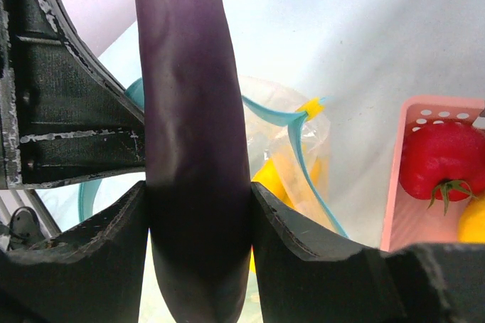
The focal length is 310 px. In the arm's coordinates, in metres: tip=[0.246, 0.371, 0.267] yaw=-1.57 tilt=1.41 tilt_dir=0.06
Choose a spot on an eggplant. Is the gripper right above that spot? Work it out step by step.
Eggplant: pixel (195, 145)
Spot straight below the gripper: (200, 188)
Gap right in the picture ≈ 0.012 m
Gap up in the picture ≈ 0.001 m
Picture right, in the arm's axes = (cos(yaw), sin(yaw)) = (cos(-1.57), sin(-1.57)) = (0.001, -1.000)
Picture up, in the arm's axes = (-sin(yaw), cos(yaw)) = (1.000, 0.001)
Move = gap right × picture right + gap up × picture up = 0.012 × (0.001, -1.000) + 0.001 × (1.000, 0.001) = (0.001, -0.012) m
New position = tip + move = (0.246, 0.371) + (0.001, -0.012) = (0.247, 0.359) m
Distance to move = √(0.001² + (-0.012)²) = 0.012 m
Lined up (within 0.02 m)? 0.012 < 0.02, so yes
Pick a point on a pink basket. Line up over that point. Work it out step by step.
Pink basket: pixel (415, 223)
Spot straight below the gripper: (200, 188)
Gap right in the picture ≈ 0.152 m
Gap up in the picture ≈ 0.035 m (as if seen from straight overhead; perspective puts the point's pixel below the landing spot)
Picture right, in the arm's axes = (cos(yaw), sin(yaw)) = (cos(-1.57), sin(-1.57)) = (0.001, -1.000)
Picture up, in the arm's axes = (-sin(yaw), cos(yaw)) = (1.000, 0.001)
Move = gap right × picture right + gap up × picture up = 0.152 × (0.001, -1.000) + 0.035 × (1.000, 0.001) = (0.035, -0.152) m
New position = tip + move = (0.246, 0.371) + (0.035, -0.152) = (0.281, 0.219) m
Distance to move = √(0.035² + (-0.152)²) = 0.156 m
Already lined up (within 0.02 m)? 0.156 ≥ 0.02, so no
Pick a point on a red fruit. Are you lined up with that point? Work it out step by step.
Red fruit: pixel (451, 155)
Spot straight below the gripper: (200, 188)
Gap right in the picture ≈ 0.179 m
Gap up in the picture ≈ 0.077 m
Picture right, in the arm's axes = (cos(yaw), sin(yaw)) = (cos(-1.57), sin(-1.57)) = (0.001, -1.000)
Picture up, in the arm's axes = (-sin(yaw), cos(yaw)) = (1.000, 0.001)
Move = gap right × picture right + gap up × picture up = 0.179 × (0.001, -1.000) + 0.077 × (1.000, 0.001) = (0.077, -0.179) m
New position = tip + move = (0.246, 0.371) + (0.077, -0.179) = (0.323, 0.192) m
Distance to move = √(0.077² + (-0.179)²) = 0.195 m
Lined up (within 0.02 m)? 0.195 ≥ 0.02, so no
